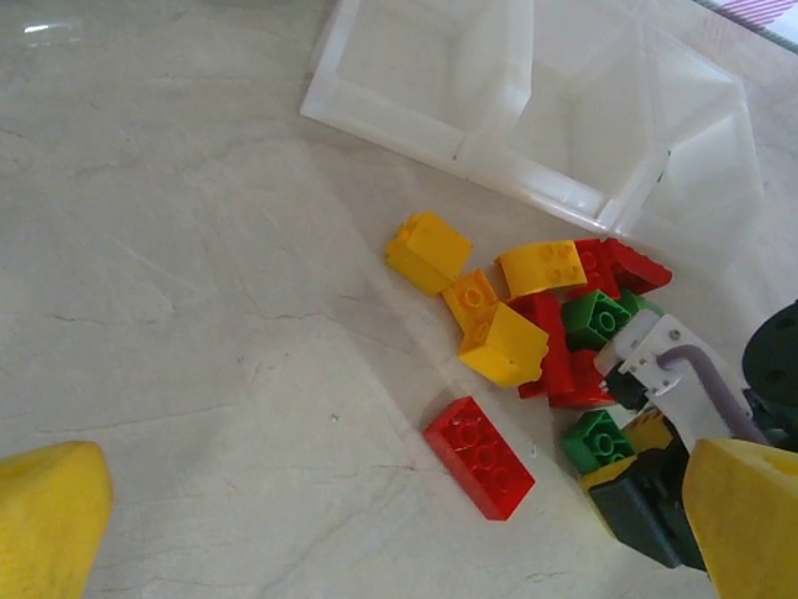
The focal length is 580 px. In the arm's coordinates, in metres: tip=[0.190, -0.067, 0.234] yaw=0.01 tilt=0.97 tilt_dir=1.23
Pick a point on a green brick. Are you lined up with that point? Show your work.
Green brick: pixel (593, 443)
Spot straight below the gripper: (184, 504)
Gap right in the image ≈ 0.238 m
Gap up in the image ≈ 0.036 m
Image right, in the arm's axes = (cos(yaw), sin(yaw)) = (cos(0.01), sin(0.01)) = (1.000, 0.010)
Image up, in the arm's axes = (-sin(yaw), cos(yaw)) = (-0.010, 1.000)
Move = gap right * image right + gap up * image up = 0.238 * (1.000, 0.010) + 0.036 * (-0.010, 1.000) = (0.238, 0.038) m
New position = tip + move = (0.190, -0.067) + (0.238, 0.038) = (0.428, -0.029) m
Distance to move = sqrt(0.238^2 + 0.038^2) = 0.241 m
Lined up (within 0.02 m)? 0.241 >= 0.02, so no
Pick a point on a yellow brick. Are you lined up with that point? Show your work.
Yellow brick: pixel (426, 251)
Spot straight below the gripper: (184, 504)
Gap right in the image ≈ 0.117 m
Gap up in the image ≈ 0.142 m
Image right, in the arm's axes = (cos(yaw), sin(yaw)) = (cos(0.01), sin(0.01)) = (1.000, 0.010)
Image up, in the arm's axes = (-sin(yaw), cos(yaw)) = (-0.010, 1.000)
Move = gap right * image right + gap up * image up = 0.117 * (1.000, 0.010) + 0.142 * (-0.010, 1.000) = (0.116, 0.143) m
New position = tip + move = (0.190, -0.067) + (0.116, 0.143) = (0.306, 0.076) m
Distance to move = sqrt(0.116^2 + 0.143^2) = 0.184 m
Lined up (within 0.02 m)? 0.184 >= 0.02, so no
